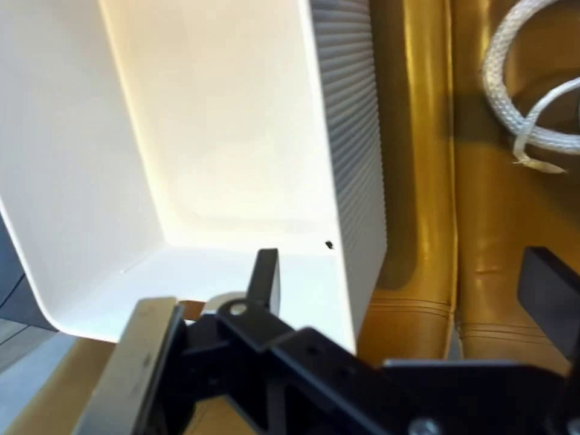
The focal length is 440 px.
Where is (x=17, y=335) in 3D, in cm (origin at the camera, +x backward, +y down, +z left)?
(-187.9, 47.8, 109.7)

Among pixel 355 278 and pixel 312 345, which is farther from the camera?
pixel 355 278

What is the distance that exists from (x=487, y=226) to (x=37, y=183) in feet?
1.288

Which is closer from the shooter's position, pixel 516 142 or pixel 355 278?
pixel 355 278

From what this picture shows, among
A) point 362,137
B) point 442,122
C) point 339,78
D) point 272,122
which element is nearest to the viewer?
point 339,78

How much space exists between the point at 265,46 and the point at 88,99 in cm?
18.0

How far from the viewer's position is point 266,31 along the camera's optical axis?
0.389m

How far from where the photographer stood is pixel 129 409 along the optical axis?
0.273ft

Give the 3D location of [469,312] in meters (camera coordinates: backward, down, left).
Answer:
(-0.395, 0.087, -0.165)

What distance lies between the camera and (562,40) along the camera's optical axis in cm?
31.2

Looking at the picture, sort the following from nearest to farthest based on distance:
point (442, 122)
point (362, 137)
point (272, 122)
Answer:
point (362, 137)
point (442, 122)
point (272, 122)

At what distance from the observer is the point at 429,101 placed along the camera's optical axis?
35.9 centimetres

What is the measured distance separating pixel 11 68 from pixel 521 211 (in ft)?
1.435

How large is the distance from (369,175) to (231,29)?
18.9 cm

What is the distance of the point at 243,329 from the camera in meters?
0.107

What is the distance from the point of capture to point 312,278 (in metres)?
0.426

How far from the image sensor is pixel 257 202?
1.511ft

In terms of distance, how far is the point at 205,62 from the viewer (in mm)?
423

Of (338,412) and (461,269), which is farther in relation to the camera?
(461,269)

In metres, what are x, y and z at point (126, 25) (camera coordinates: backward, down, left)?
(-0.442, -0.186, 0.157)

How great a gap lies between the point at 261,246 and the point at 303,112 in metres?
0.154

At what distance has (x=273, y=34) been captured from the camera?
1.274 ft

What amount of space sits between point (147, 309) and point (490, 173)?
12.84 inches
